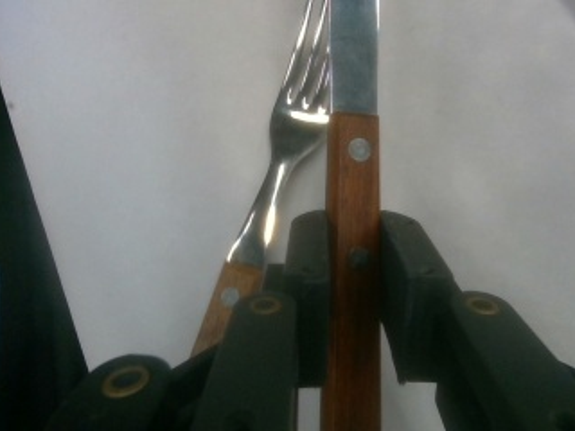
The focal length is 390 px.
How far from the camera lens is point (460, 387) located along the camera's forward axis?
6.0cm

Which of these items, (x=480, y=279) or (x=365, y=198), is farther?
(x=480, y=279)

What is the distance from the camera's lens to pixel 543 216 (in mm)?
129

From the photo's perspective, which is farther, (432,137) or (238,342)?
(432,137)

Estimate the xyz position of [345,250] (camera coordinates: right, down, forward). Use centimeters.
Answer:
(1.3, 0.8, 8.4)

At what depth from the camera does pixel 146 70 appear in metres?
0.166

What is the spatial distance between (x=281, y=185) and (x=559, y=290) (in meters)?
0.102

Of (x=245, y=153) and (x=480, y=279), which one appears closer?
(x=480, y=279)

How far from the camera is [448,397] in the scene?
65mm

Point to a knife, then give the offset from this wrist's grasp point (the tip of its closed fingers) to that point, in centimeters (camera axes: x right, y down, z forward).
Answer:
[353, 162], offset (-0.3, -1.8, -2.6)

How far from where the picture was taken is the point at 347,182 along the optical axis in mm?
85

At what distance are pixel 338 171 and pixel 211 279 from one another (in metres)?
0.078

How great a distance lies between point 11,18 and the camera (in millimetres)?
182

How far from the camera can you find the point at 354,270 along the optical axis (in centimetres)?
8.4

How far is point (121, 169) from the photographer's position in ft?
0.521

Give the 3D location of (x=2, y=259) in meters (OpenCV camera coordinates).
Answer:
(-0.112, 0.017, 0.162)

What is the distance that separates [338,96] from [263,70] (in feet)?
0.262

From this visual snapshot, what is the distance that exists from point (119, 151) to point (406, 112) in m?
0.114
